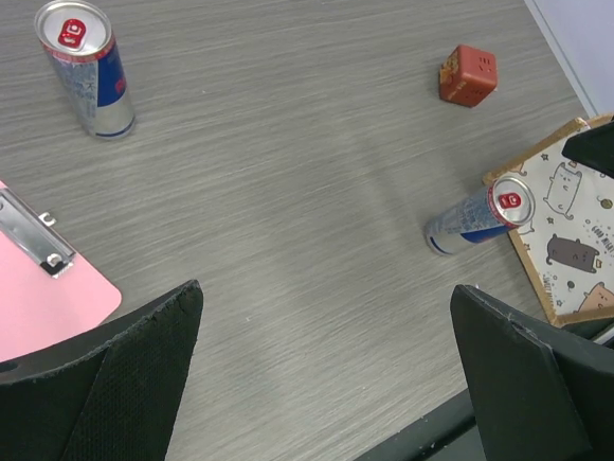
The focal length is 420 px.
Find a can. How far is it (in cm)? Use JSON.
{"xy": [74, 29], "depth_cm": 31.7}
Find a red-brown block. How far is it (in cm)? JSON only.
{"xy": [469, 76], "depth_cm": 53.8}
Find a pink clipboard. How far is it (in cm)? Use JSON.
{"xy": [55, 299], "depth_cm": 37.6}
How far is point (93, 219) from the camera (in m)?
0.41
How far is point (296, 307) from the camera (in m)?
0.45
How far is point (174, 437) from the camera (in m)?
0.38
